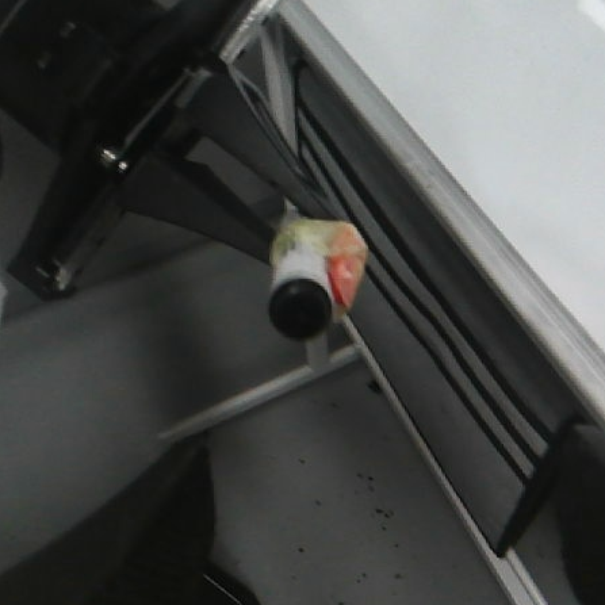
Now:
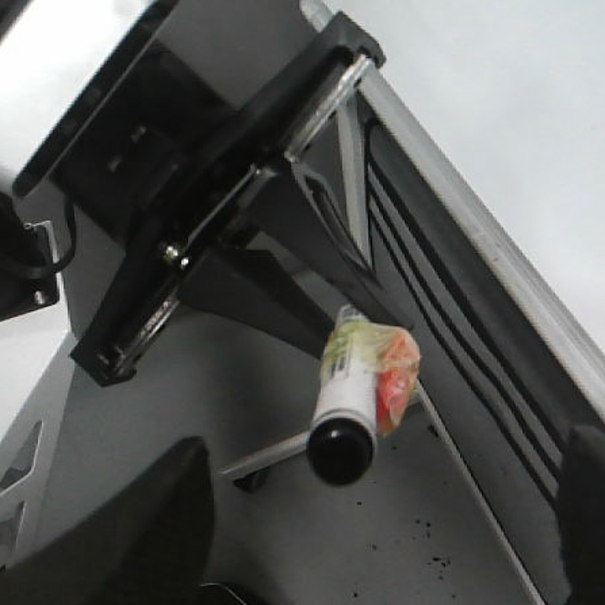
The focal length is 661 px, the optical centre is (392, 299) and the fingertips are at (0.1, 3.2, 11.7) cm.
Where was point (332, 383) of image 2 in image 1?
[286, 259]
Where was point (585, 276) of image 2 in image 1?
[515, 199]
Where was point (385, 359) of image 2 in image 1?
[332, 247]
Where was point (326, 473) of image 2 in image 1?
[290, 327]
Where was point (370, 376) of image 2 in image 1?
[321, 258]
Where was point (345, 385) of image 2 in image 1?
[300, 258]
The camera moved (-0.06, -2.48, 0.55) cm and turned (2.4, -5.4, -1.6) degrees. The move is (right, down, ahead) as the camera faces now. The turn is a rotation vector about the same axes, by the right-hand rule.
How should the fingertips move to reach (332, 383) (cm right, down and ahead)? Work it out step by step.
Same point in image 1: (286, 259)
Lens distortion: small
Without the rotation = (286, 259) rotated by (-2.4, 5.4, 1.6) degrees = (350, 285)
Disparity in y = 285 - 383 = -98 px
Pixels from centre = 285 - 299 = -14 px
Depth = (focal length · move down - pixels from centre · move ahead) / disparity = (661 · (-2.48) - (-14) · 0.55) / (-98) = (-1639.28 - (-7.7)) / (-98) = -1631.58 / (-98) = 16.6 cm
Right of the camera = (x - centre x) · depth / focal length = (332 - 392) · 16.6 / 661 = -1.5 cm
Down from the camera = (y - centre y) · depth / focal length = (383 - 299) · 16.6 / 661 = 2.1 cm
Offset = (right, down, depth) - fingertips = (-1.5, 2.1, 16.6) - (0.1, 3.2, 11.7) = (-1.6, -1.1, 4.9) cm
Between the fingers? no
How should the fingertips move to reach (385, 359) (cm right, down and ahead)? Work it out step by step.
Same point in image 1: (332, 247)
Lens distortion: small
Without the rotation = (332, 247) rotated by (-2.4, 5.4, 1.6) degrees = (396, 274)
Disparity in y = 274 - 359 = -85 px
Pixels from centre = 274 - 299 = -25 px
Depth = (focal length · move down - pixels from centre · move ahead) / disparity = (661 · (-2.48) - (-25) · 0.55) / (-85) = (-1639.28 - (-13.75)) / (-85) = -1625.53 / (-85) = 19.1 cm
Right of the camera = (x - centre x) · depth / focal length = (385 - 392) · 19.1 / 661 = -0.2 cm
Down from the camera = (y - centre y) · depth / focal length = (359 - 299) · 19.1 / 661 = 1.7 cm
Offset = (right, down, depth) - fingertips = (-0.2, 1.7, 19.1) - (0.1, 3.2, 11.7) = (-0.3, -1.5, 7.4) cm
Between the fingers? no
